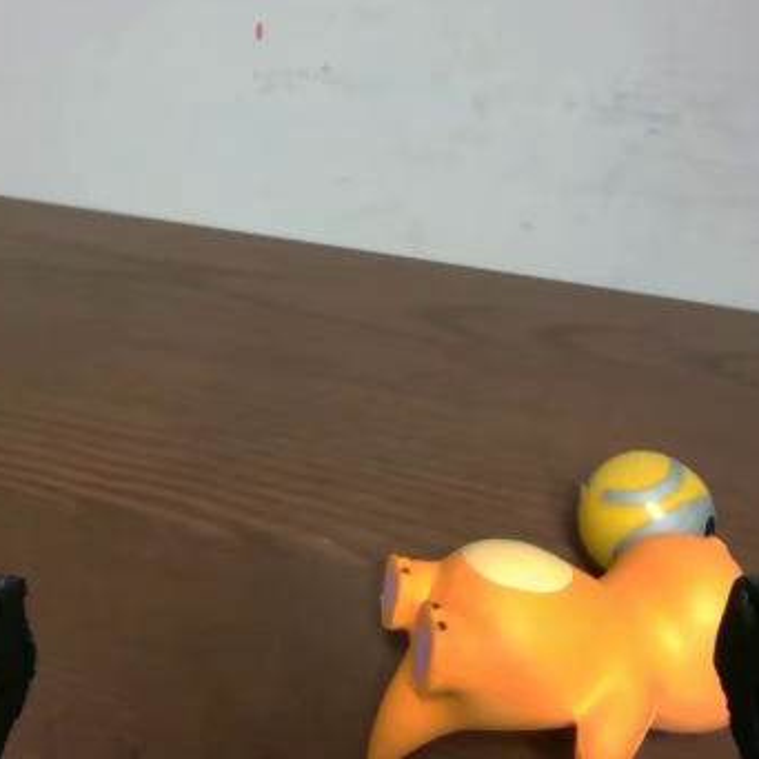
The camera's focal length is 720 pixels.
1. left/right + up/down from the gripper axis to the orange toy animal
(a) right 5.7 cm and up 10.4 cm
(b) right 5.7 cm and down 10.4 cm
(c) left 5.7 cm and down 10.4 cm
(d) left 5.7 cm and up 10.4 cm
(b)
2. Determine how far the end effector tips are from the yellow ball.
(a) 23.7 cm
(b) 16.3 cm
(a)
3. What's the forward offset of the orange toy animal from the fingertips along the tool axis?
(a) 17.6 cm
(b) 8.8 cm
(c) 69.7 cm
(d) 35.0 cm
(b)
